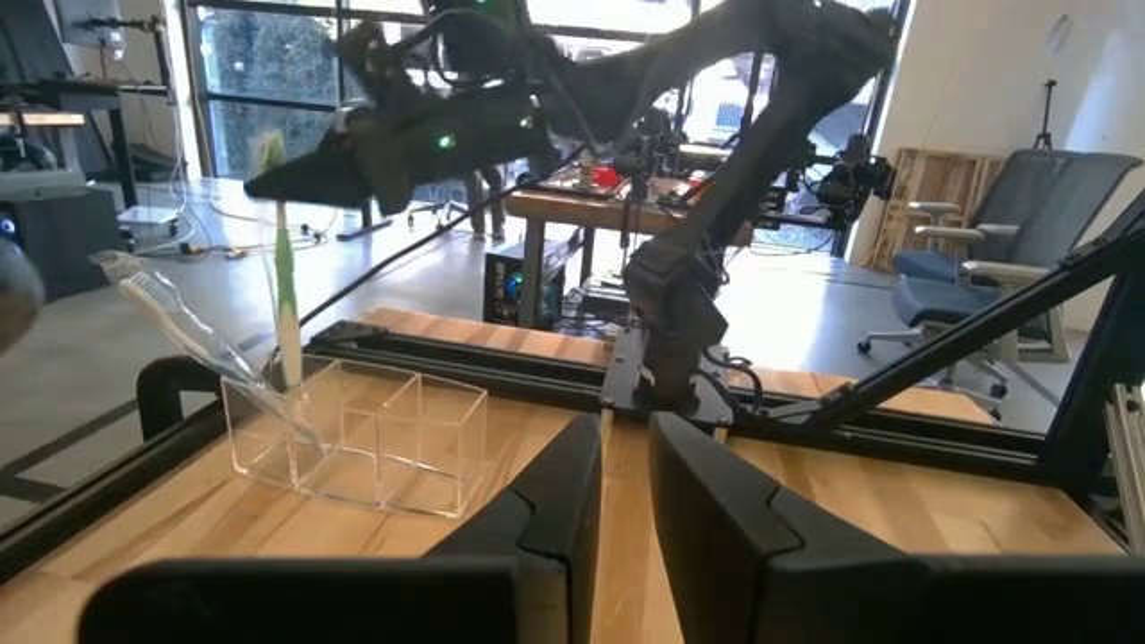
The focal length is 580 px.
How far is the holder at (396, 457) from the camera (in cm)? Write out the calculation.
Real span: about 20.5 cm
Edges: (226, 408), (495, 459)
Apparent span = sqrt((495 - 226)^2 + (459 - 408)^2) = 274 px
Distance from the camera = focal length * real span / apparent span = 580 * 20.5 / 274 = 43.4 cm
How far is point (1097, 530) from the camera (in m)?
0.465
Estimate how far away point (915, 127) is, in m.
3.797
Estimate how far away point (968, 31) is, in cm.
356.1
